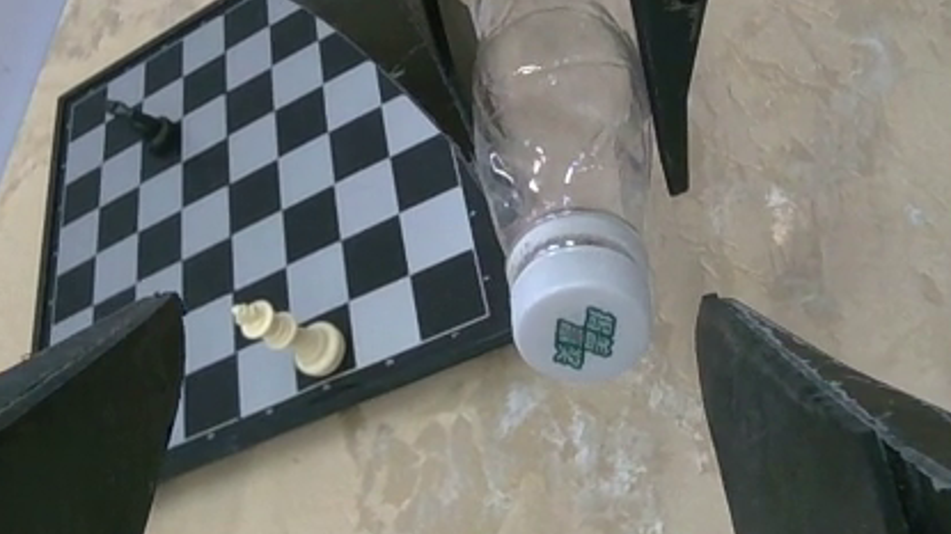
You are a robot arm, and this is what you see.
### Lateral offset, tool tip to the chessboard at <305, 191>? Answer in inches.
It's 3.5 inches left.

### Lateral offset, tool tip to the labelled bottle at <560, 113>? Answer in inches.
It's 1.0 inches right.

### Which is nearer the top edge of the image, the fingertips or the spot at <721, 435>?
The fingertips are nearer the top of the image than the spot at <721, 435>.

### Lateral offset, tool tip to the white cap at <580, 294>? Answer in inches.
It's 1.1 inches right.

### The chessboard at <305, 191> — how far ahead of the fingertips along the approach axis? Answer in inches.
9.4 inches forward.

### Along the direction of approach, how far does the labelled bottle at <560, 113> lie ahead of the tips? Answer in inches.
I'd say 2.9 inches.

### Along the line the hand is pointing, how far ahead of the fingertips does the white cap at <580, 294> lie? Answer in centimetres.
2.2 centimetres from the fingertips.

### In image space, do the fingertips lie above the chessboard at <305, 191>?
No.

